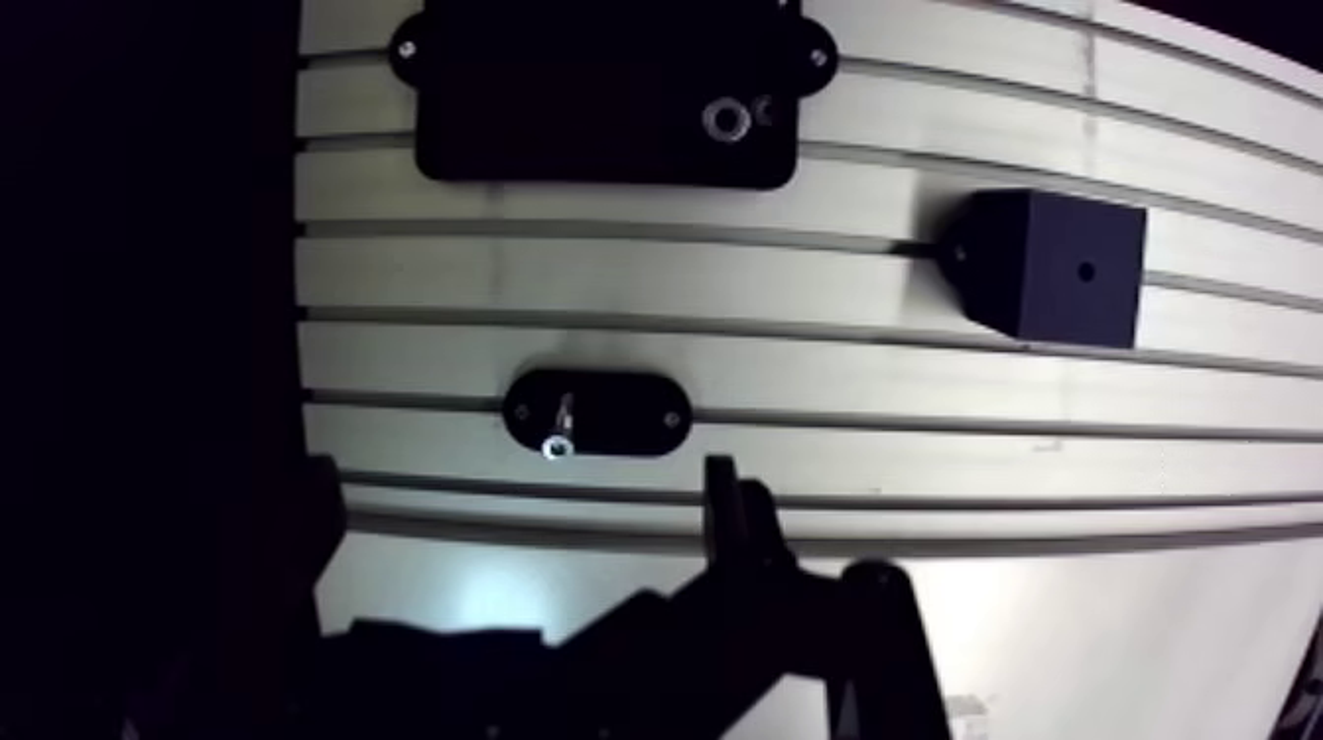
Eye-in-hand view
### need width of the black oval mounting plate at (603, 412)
1.8 inches.

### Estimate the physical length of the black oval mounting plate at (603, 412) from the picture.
4.1 inches.

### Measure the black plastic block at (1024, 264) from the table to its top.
2.8 inches.

